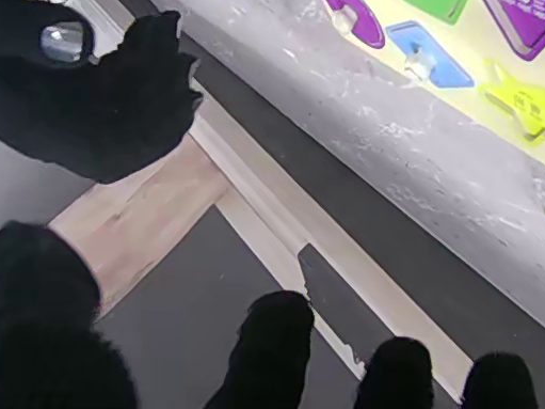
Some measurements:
[request] Given the surface at (117,295) and the surface at (352,1), return the one farther from the camera.
[reply] surface at (117,295)
[request] Estimate how far from the lens the surface at (118,242) is. (in cm) Just the number.
[reply] 82.1
[request] Camera-wise, the surface at (450,283) or the surface at (17,122), which is closer?
[reply] surface at (17,122)
[request] between the surface at (230,241) and the surface at (449,41) which is further from camera
[reply] surface at (230,241)
